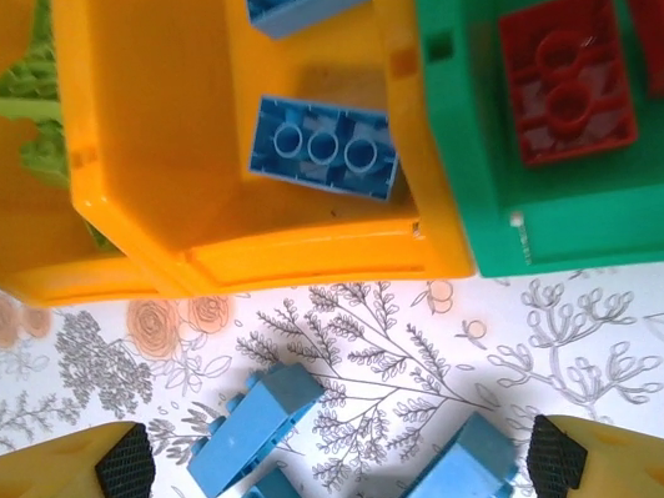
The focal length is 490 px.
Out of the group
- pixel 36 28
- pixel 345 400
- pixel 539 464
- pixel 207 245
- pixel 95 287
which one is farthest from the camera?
pixel 36 28

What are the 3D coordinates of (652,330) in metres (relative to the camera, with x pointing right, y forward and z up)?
(0.108, 0.162, -0.027)

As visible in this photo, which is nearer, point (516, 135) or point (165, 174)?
point (516, 135)

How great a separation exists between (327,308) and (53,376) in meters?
0.21

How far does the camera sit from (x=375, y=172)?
180mm

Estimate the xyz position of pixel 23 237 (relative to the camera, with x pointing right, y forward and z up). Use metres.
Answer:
(-0.164, 0.257, 0.006)

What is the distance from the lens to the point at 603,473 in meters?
0.07

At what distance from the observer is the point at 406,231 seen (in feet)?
0.51

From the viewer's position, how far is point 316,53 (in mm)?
212

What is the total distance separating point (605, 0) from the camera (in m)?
0.14

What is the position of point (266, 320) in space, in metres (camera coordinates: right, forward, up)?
(-0.031, 0.233, -0.034)

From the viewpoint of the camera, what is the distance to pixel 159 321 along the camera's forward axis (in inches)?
10.47

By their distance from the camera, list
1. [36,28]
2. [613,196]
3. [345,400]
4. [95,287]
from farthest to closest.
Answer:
[36,28]
[95,287]
[345,400]
[613,196]

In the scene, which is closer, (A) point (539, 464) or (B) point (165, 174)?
(A) point (539, 464)

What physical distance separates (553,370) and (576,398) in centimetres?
1.2

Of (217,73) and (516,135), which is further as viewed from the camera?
(217,73)

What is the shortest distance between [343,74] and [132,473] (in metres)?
0.17

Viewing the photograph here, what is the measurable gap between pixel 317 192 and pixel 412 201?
0.202ft

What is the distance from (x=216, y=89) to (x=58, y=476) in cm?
18.6

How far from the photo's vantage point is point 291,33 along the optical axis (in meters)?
0.21

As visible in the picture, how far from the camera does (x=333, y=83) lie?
0.21 metres

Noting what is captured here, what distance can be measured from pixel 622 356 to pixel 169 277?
173 millimetres

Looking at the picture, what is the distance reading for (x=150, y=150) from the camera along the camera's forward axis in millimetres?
185
